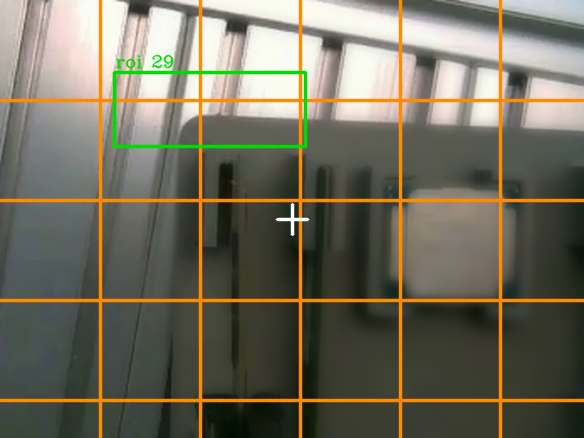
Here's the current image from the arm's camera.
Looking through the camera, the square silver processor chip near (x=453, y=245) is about 0.27 m away.
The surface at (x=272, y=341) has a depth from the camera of 0.27 m.
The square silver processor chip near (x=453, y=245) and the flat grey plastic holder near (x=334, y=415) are 0.08 m apart.
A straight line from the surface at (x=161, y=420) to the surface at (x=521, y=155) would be 0.18 m long.
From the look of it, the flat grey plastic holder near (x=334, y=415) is 0.27 m from the camera.
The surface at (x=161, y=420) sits 0.27 m from the camera.
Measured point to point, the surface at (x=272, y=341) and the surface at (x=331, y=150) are 0.08 m apart.
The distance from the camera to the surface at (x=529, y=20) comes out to 0.29 m.
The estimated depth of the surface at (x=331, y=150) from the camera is 0.27 m.
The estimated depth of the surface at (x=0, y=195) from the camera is 0.25 m.
